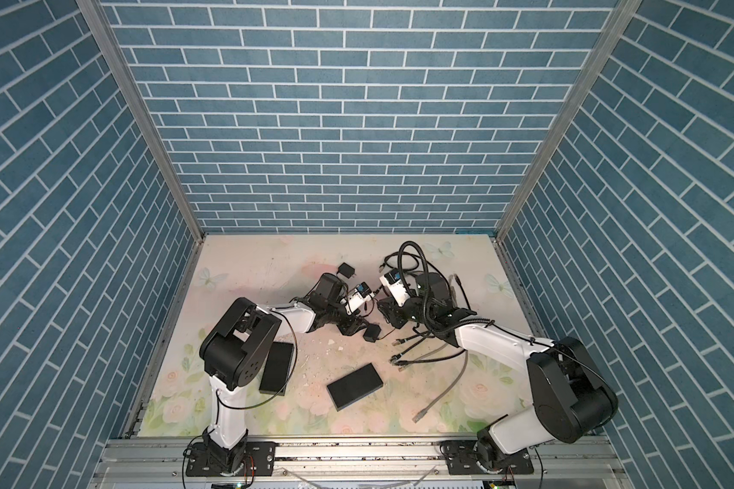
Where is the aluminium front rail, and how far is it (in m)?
(368, 459), 0.761 m
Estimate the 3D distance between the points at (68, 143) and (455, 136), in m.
0.99
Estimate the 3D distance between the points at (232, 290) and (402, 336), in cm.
58.1
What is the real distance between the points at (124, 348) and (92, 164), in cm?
46.9
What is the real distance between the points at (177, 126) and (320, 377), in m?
0.85
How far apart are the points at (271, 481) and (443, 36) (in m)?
1.13
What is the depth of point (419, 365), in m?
0.91
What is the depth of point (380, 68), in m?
0.82
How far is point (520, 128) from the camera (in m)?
0.96
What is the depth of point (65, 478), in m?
0.66
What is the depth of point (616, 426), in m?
0.76
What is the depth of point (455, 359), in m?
0.91
